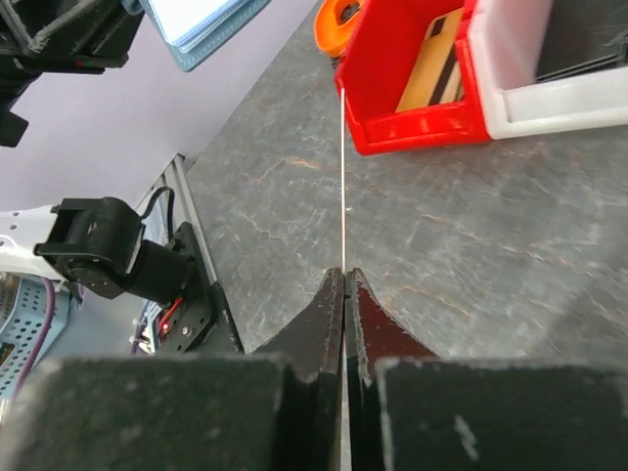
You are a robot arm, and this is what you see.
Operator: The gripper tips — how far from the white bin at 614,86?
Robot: The white bin at 614,86 is 182 mm away.
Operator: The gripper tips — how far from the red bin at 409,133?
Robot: The red bin at 409,133 is 203 mm away.
